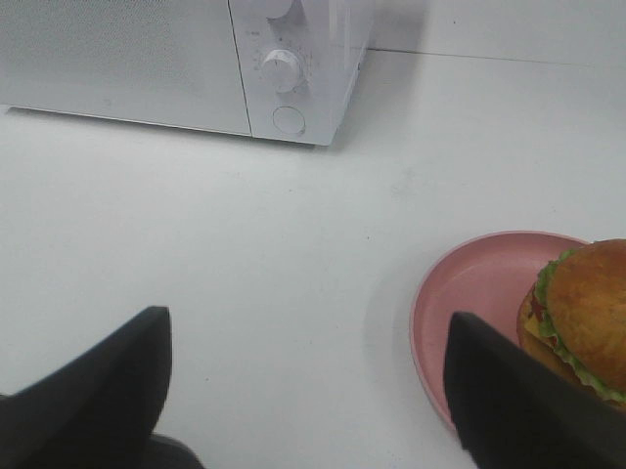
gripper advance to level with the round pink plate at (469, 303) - 23.8 centimeters
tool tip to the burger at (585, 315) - 22.3 centimeters
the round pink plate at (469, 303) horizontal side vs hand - right
